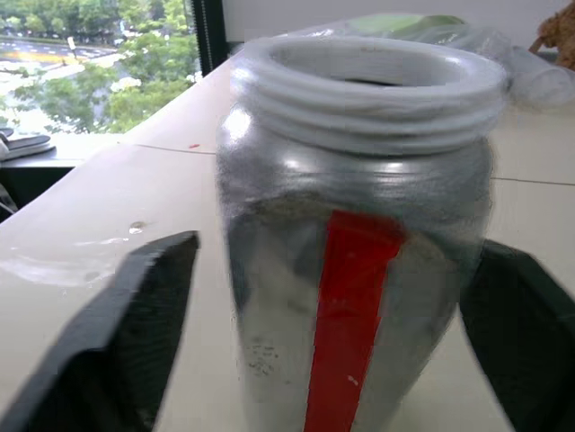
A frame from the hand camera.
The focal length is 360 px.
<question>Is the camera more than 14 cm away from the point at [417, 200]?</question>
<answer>no</answer>
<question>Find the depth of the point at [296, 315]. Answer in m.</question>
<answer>0.068 m</answer>
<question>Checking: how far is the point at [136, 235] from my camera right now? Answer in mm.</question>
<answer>192 mm</answer>
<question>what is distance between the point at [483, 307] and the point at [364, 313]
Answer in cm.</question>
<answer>2.8 cm</answer>
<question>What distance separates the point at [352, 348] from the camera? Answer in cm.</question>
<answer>7.1 cm</answer>
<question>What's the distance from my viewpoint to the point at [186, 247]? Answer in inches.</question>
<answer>3.3 in</answer>
